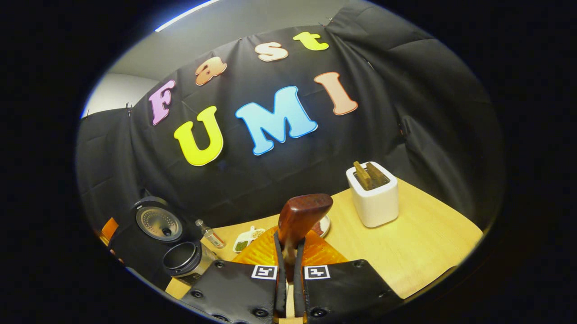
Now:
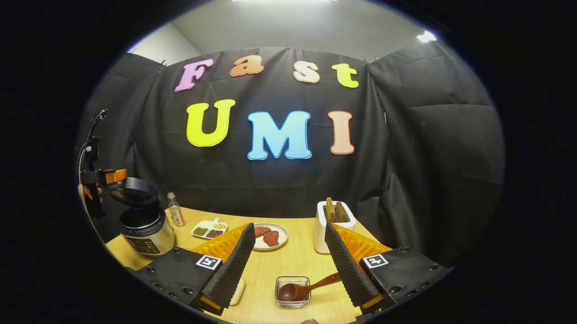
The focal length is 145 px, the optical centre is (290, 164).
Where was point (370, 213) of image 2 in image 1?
[403, 164]
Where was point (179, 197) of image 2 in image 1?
[209, 220]
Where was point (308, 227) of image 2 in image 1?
[345, 202]
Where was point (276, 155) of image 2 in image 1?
[281, 139]
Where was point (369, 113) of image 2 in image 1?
[354, 66]
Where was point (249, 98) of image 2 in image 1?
[228, 97]
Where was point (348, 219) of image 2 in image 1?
[387, 180]
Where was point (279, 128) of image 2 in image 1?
[272, 112]
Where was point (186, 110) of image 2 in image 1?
[174, 136]
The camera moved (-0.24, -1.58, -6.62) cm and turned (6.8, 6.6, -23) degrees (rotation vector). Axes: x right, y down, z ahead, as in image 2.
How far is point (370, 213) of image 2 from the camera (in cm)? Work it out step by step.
Match in image 1: (403, 164)
Lens distortion: too large to triangulate
Depth by eye ≈ 92.1 cm
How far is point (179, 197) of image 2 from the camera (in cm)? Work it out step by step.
Match in image 1: (209, 220)
Lens distortion: too large to triangulate
Depth by eye ≈ 76.3 cm
